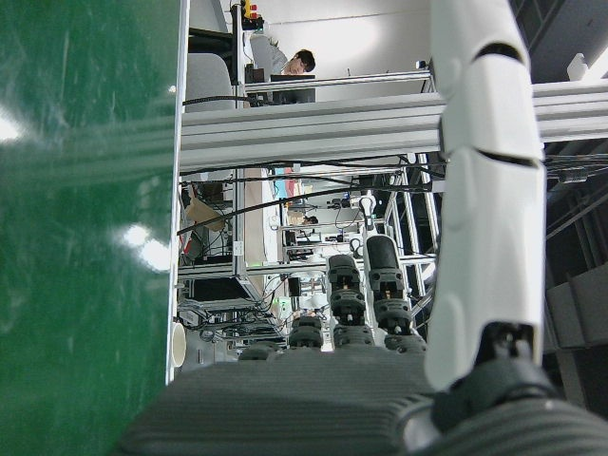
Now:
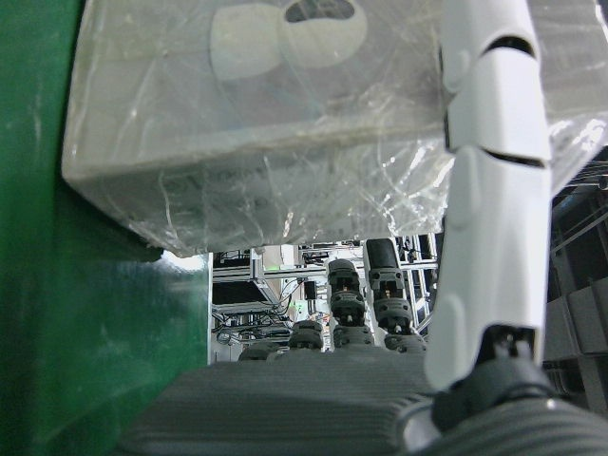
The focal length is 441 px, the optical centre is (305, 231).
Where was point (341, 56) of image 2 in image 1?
moved
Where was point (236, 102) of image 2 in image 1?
moved
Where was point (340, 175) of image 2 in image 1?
moved
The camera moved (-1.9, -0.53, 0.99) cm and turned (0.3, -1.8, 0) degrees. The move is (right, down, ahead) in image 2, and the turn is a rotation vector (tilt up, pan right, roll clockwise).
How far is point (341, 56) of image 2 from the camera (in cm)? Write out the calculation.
Match in image 1: it moved, so can't triangulate
Depth ≈ 10.7 cm
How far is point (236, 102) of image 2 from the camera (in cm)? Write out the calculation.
Match in image 1: it moved, so can't triangulate
Depth ≈ 10.7 cm
